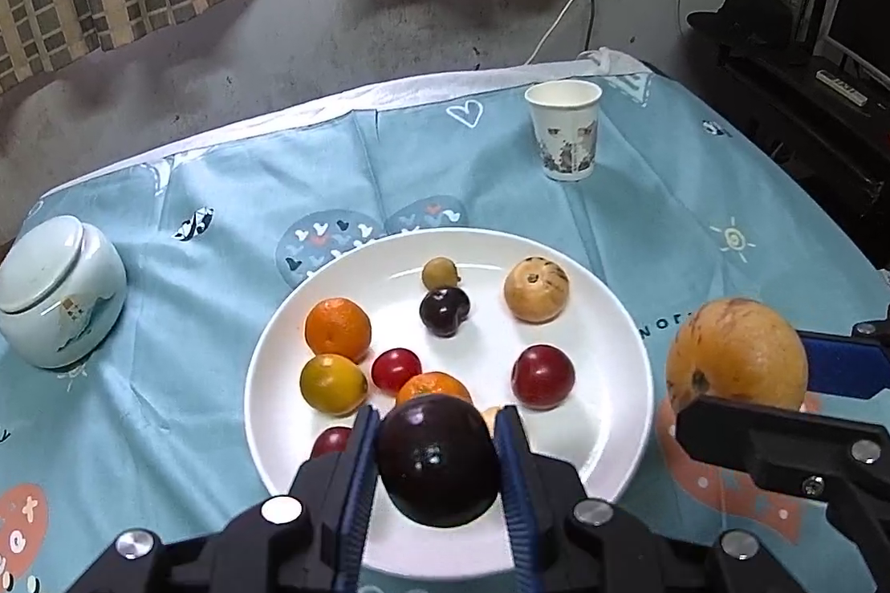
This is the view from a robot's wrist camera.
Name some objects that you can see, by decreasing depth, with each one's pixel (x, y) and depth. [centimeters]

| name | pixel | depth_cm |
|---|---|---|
| white paper cup | [565, 113] | 40.0 |
| dark cherry | [442, 311] | 33.3 |
| orange tangerine | [334, 326] | 31.1 |
| red cherry tomato | [391, 370] | 29.9 |
| white plate | [603, 428] | 28.5 |
| red cherry tomato | [542, 376] | 28.1 |
| orange tangerine | [428, 382] | 27.5 |

